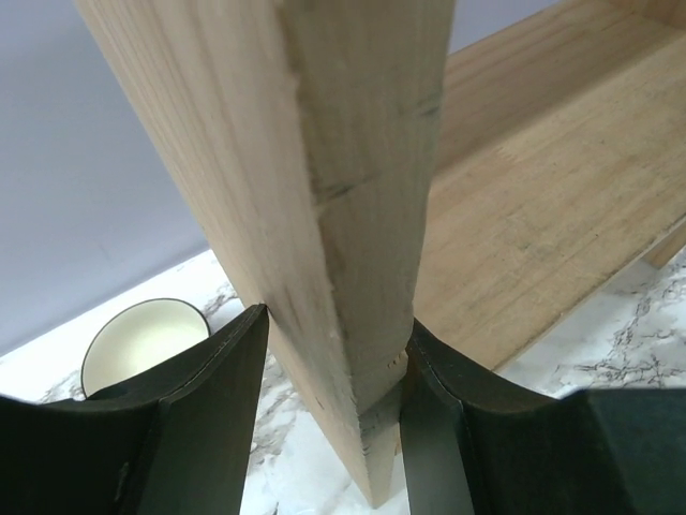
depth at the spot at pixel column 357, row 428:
12.3 cm.
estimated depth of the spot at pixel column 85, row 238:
41.3 cm.
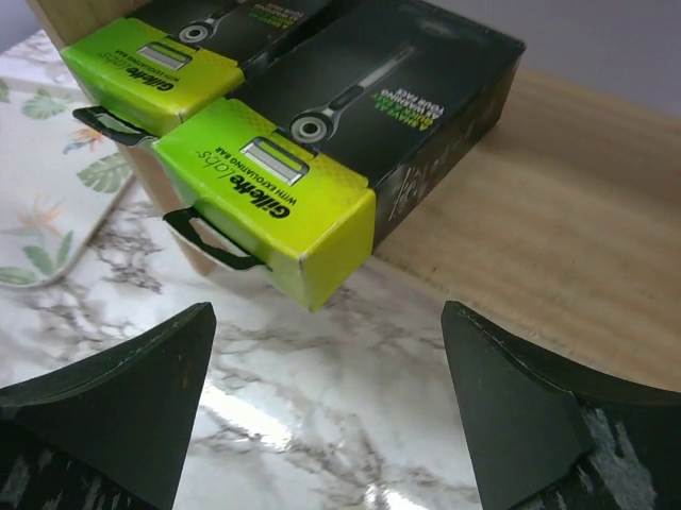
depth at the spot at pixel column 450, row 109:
20.3 cm.
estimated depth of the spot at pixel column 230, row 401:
38.9 cm.
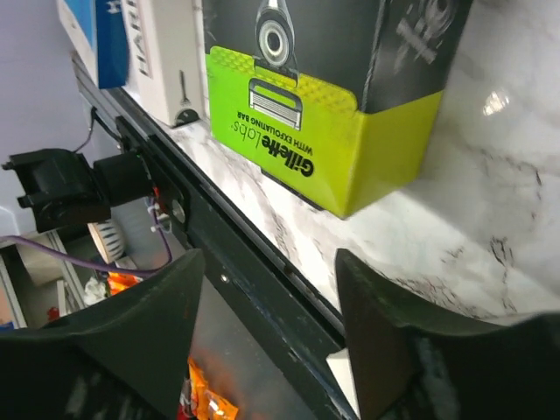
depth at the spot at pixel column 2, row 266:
216.0 cm.
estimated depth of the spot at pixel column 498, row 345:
3.9 cm.
